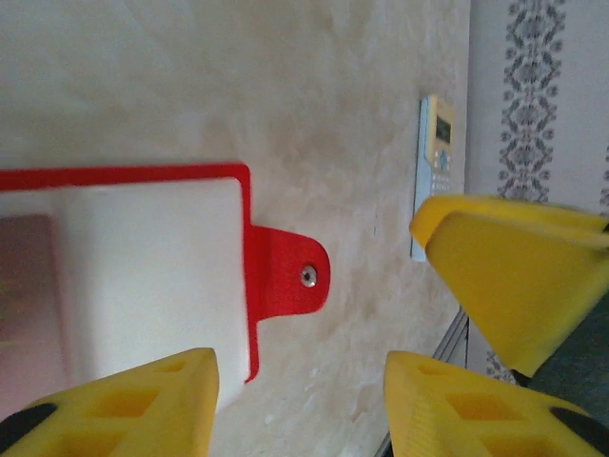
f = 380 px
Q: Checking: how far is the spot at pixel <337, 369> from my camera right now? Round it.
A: 27 centimetres
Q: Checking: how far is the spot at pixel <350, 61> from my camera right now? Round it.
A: 25 centimetres
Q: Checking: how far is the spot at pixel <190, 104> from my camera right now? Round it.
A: 15 centimetres
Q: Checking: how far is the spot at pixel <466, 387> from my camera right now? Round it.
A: 7 centimetres
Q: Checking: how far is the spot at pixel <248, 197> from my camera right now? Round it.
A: 18 centimetres
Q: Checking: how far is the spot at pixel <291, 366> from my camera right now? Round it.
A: 22 centimetres
